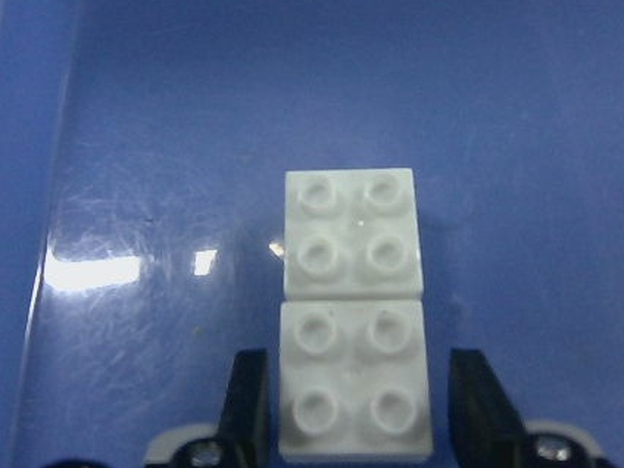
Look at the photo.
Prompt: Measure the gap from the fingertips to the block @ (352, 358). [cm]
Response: 1.8 cm in a straight line.

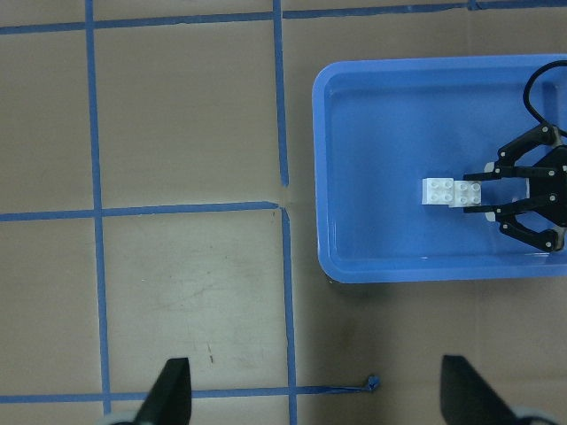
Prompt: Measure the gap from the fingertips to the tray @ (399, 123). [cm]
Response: 41.7 cm in a straight line.

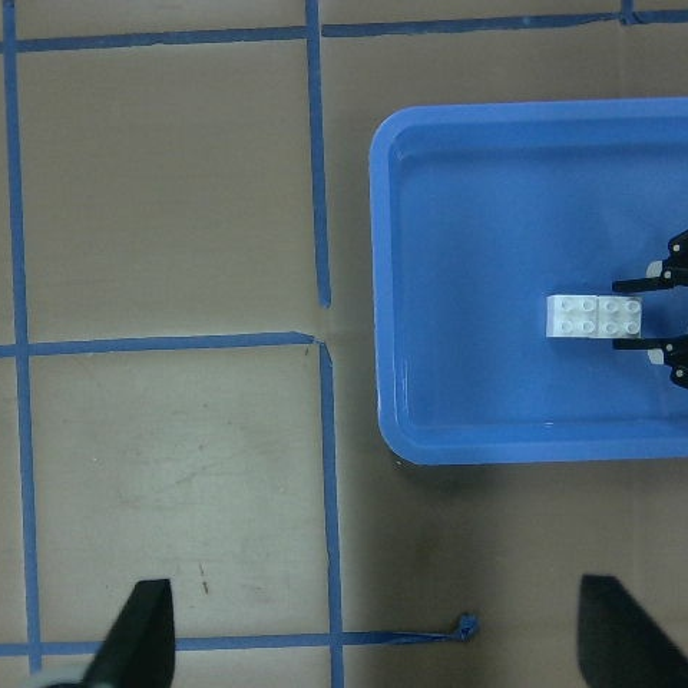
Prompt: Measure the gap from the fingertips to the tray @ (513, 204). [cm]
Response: 41.8 cm in a straight line.

